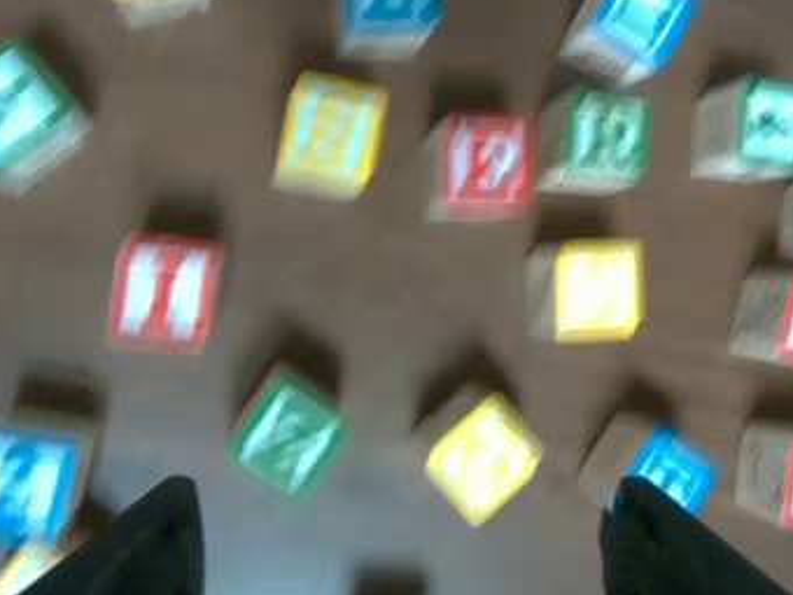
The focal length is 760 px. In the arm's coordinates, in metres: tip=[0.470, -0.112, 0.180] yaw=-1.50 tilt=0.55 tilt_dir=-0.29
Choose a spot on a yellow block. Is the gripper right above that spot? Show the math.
Yellow block: at (488, 451)
Spot straight below the gripper: (293, 379)
Gap right in the image: about 0.066 m
Gap up in the image: about -0.025 m
Image right, in the arm's axes = (cos(yaw), sin(yaw)) = (cos(-1.50), sin(-1.50)) = (0.071, -0.997)
Image up, in the arm's axes = (-sin(yaw), cos(yaw)) = (0.997, 0.071)
Move = gap right * image right + gap up * image up = 0.066 * (0.071, -0.997) + (-0.025) * (0.997, 0.071) = (-0.020, -0.068) m
Goal = tip + move = (0.470, -0.112) + (-0.020, -0.068) = (0.450, -0.180) m
Distance to move = sqrt((-0.020)^2 + (-0.068)^2) = 0.071 m
Lined up (within 0.02 m)? 0.071 >= 0.02, so no
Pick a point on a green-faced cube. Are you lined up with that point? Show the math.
Green-faced cube: at (10, 115)
Spot straight below the gripper: (293, 379)
Gap right in the image: about -0.088 m
Gap up in the image: about 0.080 m
Image right, in the arm's axes = (cos(yaw), sin(yaw)) = (cos(-1.50), sin(-1.50)) = (0.071, -0.997)
Image up, in the arm's axes = (-sin(yaw), cos(yaw)) = (0.997, 0.071)
Move = gap right * image right + gap up * image up = -0.088 * (0.071, -0.997) + 0.080 * (0.997, 0.071) = (0.074, 0.093) m
Goal = tip + move = (0.470, -0.112) + (0.074, 0.093) = (0.544, -0.019) m
Distance to move = sqrt(0.074^2 + 0.093^2) = 0.119 m
Lined up (within 0.02 m)? 0.119 >= 0.02, so no
